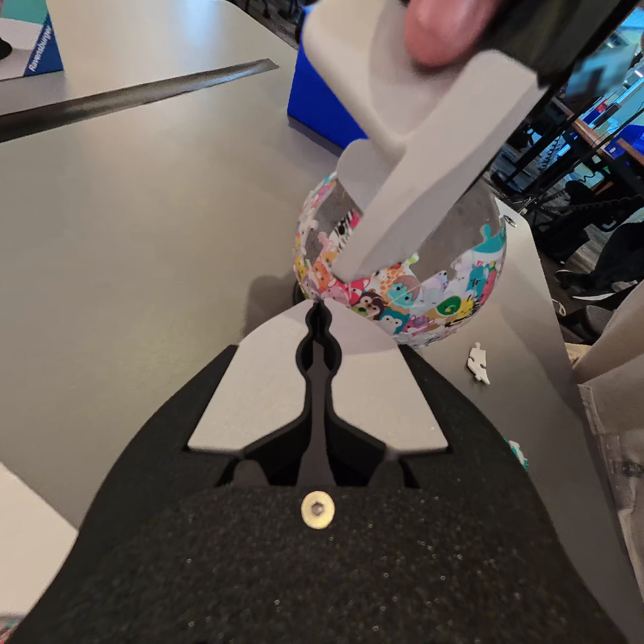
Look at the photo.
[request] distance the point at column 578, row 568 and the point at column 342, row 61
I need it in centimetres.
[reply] The actual distance between the point at column 578, row 568 and the point at column 342, row 61 is close to 34.0 cm.
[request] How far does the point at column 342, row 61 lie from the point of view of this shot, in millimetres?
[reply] The distance from the camera to the point at column 342, row 61 is 65 mm.
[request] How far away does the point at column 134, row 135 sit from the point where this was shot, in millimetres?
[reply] The point at column 134, row 135 lies at roughly 237 mm from the camera.
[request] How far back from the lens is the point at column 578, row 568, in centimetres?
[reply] The distance from the camera to the point at column 578, row 568 is 20.3 cm.
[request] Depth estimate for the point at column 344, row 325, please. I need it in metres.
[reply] The point at column 344, row 325 sits 0.105 m from the camera.
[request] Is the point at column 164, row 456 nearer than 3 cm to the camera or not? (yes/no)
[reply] no
